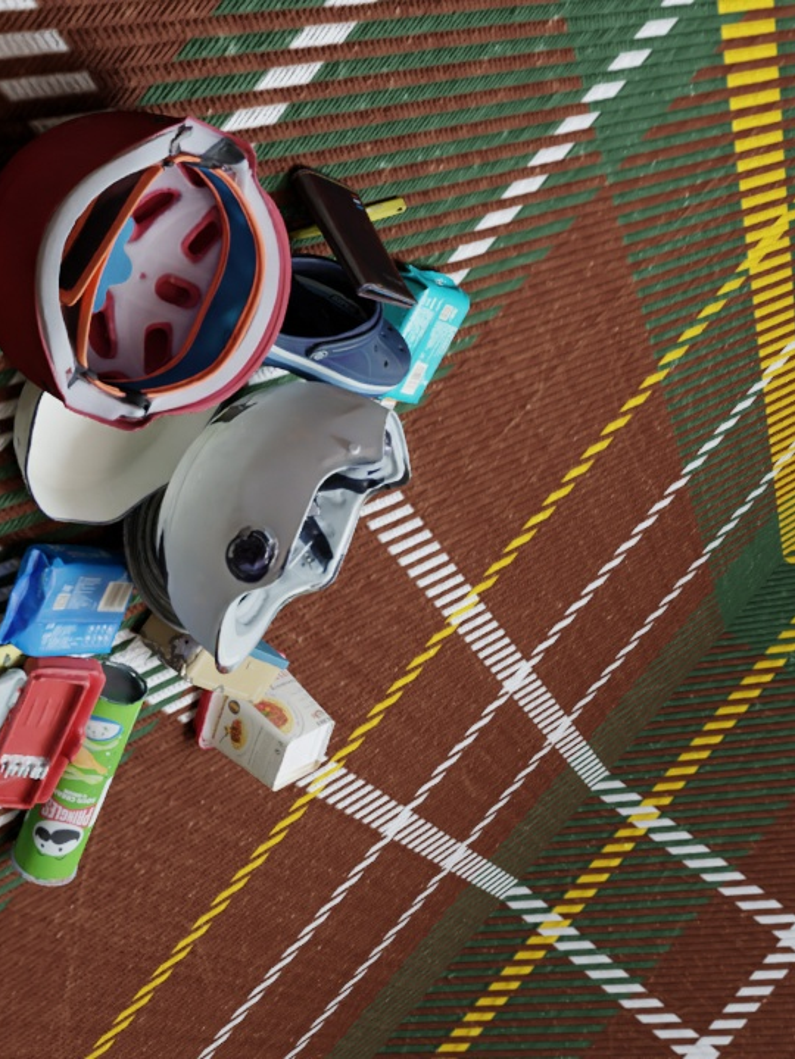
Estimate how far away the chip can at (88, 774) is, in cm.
133.4
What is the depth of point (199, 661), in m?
1.339
